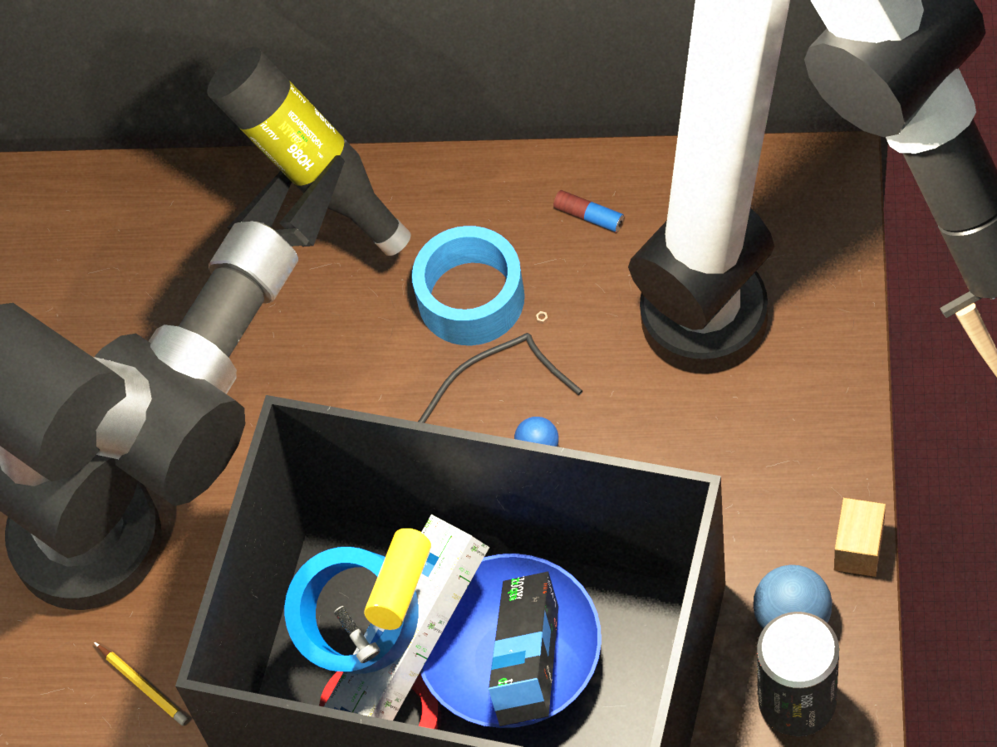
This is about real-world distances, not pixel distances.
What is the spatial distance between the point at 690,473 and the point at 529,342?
353mm

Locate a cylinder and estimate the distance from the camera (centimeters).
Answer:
[398,579], 217.6 centimeters

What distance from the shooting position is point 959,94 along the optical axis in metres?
1.929

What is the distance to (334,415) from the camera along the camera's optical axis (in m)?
2.222

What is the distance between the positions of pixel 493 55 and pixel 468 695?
23.54 inches

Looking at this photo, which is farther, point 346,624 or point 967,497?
point 967,497

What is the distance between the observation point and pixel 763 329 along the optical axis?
2454mm

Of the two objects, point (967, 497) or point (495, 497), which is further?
point (967, 497)

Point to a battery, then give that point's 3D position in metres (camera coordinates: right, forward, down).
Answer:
(588, 211), at (0.084, 2.525, -0.151)

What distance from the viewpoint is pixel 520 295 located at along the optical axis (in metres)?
2.482

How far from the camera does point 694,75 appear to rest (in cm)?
205.3

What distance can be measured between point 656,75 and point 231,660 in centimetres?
69.2

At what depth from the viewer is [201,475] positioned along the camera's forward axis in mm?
2286

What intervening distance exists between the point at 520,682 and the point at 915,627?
0.992 m

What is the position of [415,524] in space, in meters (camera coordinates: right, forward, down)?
(-0.073, 2.387, 0.132)

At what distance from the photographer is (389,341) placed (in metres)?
2.500

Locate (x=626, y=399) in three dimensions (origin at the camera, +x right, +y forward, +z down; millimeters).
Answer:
(115, 2450, 24)

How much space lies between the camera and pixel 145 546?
2389 millimetres

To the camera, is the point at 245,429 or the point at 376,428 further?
the point at 245,429
